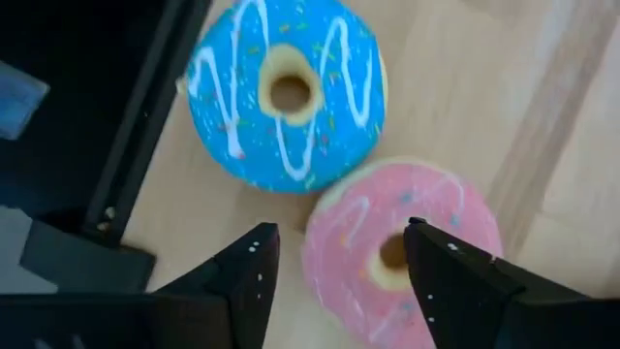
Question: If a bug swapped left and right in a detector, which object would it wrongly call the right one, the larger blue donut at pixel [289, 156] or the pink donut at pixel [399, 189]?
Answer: the larger blue donut

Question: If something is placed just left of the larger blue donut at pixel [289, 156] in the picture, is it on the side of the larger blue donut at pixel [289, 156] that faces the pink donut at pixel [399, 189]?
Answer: no

